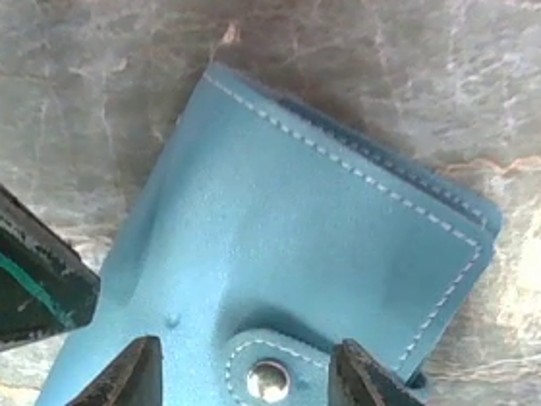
Looking through the camera, pixel (248, 385) is about 16.7 cm away.
The distance from the camera to pixel (26, 76) is 19.7 cm.
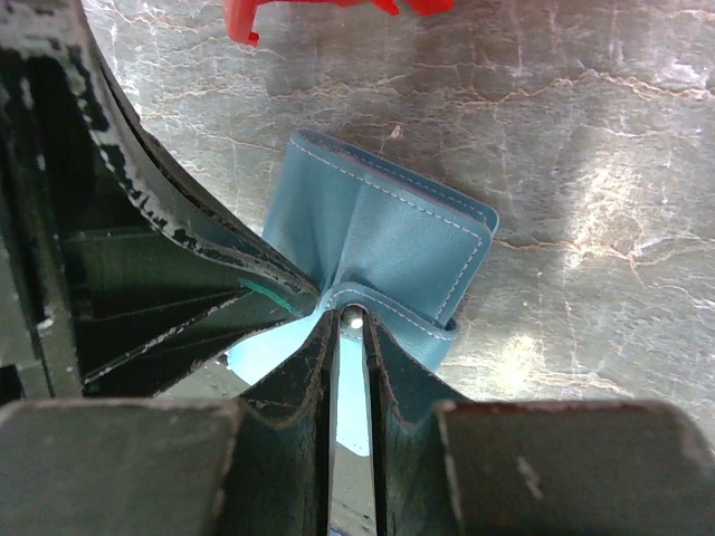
Looking through the camera, pixel (40, 36) is about 4.9 cm away.
The distance from the camera to pixel (231, 284) is 12.1 cm.
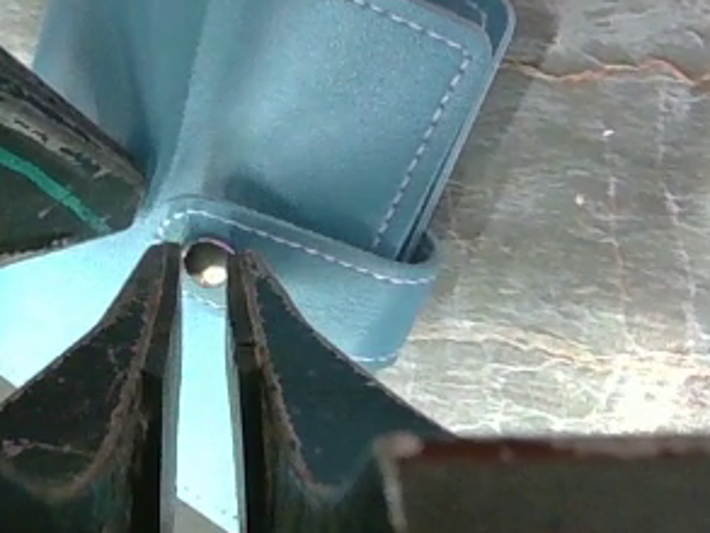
Looking through the camera, pixel (674, 260) is about 15.7 cm away.
The distance from the camera to pixel (236, 178) is 15.5 cm.
